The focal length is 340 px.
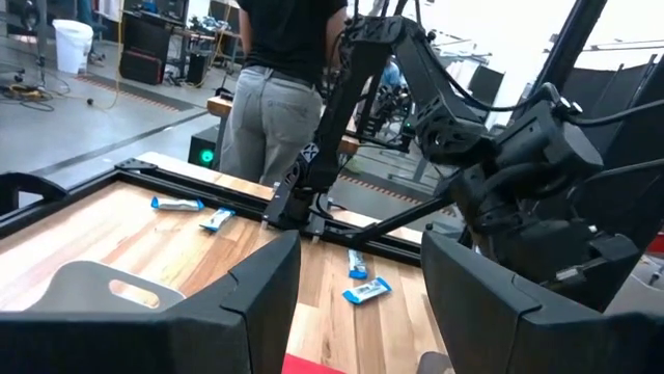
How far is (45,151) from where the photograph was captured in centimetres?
244.6

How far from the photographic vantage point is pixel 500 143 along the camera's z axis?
337 millimetres

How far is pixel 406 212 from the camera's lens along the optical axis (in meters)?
0.679

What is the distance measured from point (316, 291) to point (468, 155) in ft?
1.054

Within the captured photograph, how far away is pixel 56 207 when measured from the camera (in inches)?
20.80

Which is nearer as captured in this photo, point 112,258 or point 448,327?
point 448,327

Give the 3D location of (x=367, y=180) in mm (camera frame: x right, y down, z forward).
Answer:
(372, -105, 3735)

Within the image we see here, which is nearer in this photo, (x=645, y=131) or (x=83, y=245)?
(x=83, y=245)

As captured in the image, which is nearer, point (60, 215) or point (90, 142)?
point (60, 215)

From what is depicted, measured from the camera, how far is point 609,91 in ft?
7.442

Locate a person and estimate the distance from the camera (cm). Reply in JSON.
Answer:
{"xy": [276, 84], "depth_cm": 105.2}

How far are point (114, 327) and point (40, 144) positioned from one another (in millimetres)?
3325

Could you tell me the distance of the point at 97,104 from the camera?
3660 millimetres

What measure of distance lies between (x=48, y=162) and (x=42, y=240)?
8.019 feet

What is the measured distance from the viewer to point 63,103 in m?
3.404

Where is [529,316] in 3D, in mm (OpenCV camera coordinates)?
(34, 22, 58)

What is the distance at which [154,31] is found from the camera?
15.718 feet

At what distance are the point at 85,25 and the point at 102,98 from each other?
1074 mm
